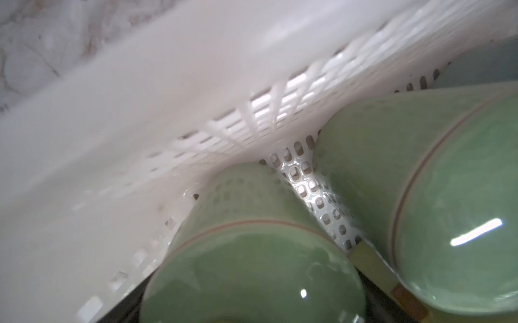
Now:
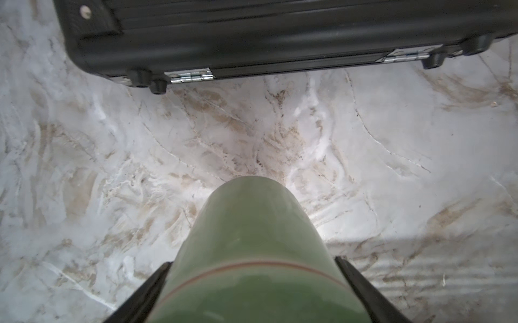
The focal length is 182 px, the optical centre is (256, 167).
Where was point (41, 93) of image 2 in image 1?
out of view
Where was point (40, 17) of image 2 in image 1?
out of view
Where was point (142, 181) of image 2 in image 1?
out of view
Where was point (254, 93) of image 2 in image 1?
out of view
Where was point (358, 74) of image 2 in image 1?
out of view
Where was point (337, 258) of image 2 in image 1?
moved
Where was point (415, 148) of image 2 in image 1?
out of view
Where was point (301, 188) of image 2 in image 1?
out of view
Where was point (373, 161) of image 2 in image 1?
out of view
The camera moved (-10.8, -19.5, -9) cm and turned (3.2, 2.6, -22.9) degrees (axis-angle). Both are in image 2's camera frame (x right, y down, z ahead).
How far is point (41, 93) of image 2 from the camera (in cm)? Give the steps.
In image 1: out of view, so can't triangulate
Depth ~ 17.6 cm
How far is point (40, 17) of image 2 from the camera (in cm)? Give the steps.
In image 1: out of view, so can't triangulate
Depth ~ 16.4 cm
